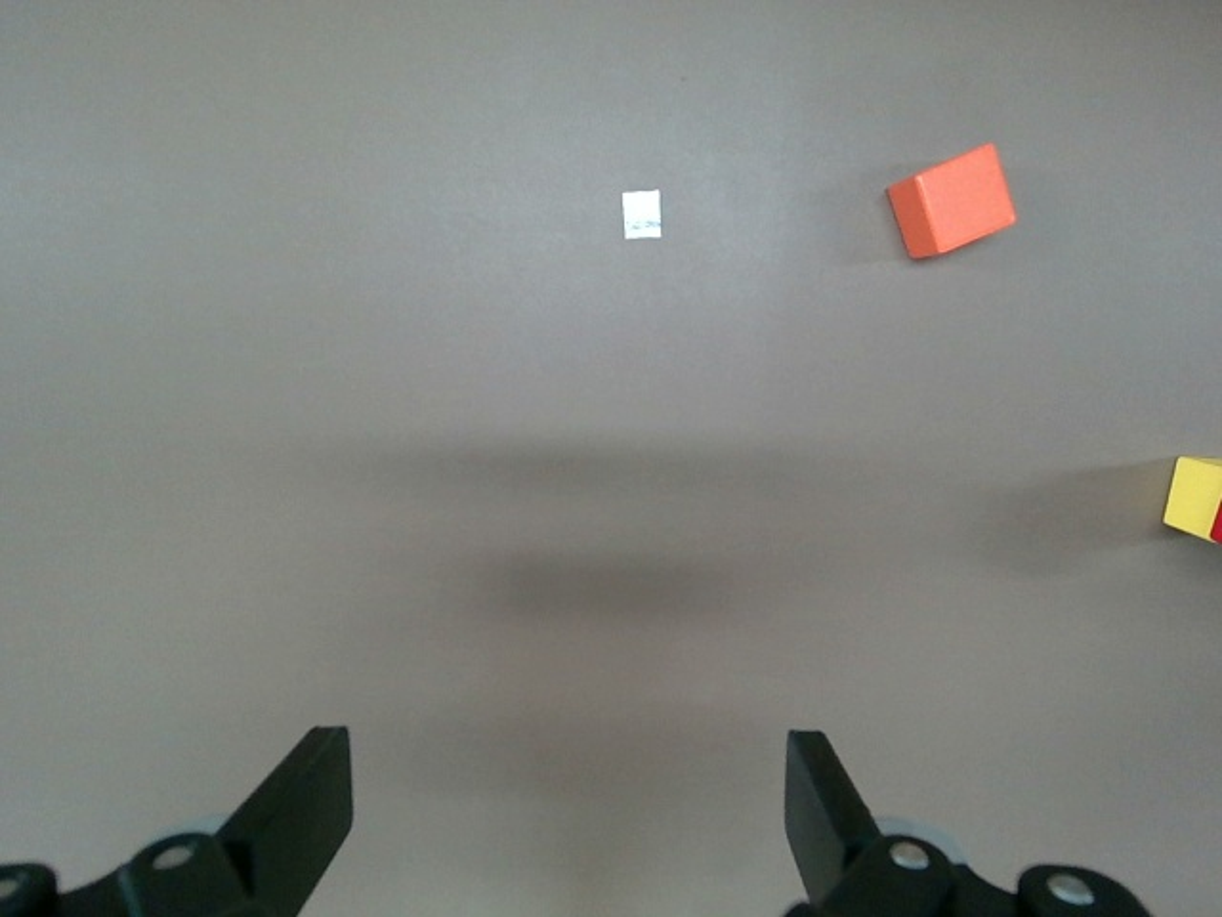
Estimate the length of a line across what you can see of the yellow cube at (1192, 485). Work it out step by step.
Physical size ≈ 5.2 cm
Edges: (1192, 457), (1192, 533)
Apparent size = 533 - 457 = 76 px
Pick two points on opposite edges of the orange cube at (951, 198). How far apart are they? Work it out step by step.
Physical size ≈ 4.9 cm
Edges: (937, 164), (969, 242)
Apparent size = √((969 - 937)² + (242 - 164)²) = 84 px
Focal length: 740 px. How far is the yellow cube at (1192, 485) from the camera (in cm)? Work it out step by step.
Distance = focal length · physical size / apparent size = 740 · 5.2 / 76 = 50.6 cm
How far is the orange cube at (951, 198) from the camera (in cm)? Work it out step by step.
Distance = focal length · physical size / apparent size = 740 · 4.9 / 84 = 43.2 cm
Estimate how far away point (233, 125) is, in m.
0.48
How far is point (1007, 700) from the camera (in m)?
0.56
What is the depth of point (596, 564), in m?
0.54
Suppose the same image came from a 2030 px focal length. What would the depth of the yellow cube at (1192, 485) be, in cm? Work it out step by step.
Distance = focal length · physical size / apparent size = 2030 · 5.2 / 76 = 138.9 cm
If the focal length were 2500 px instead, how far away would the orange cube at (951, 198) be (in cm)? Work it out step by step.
Distance = focal length · physical size / apparent size = 2500 · 4.9 / 84 = 145.8 cm
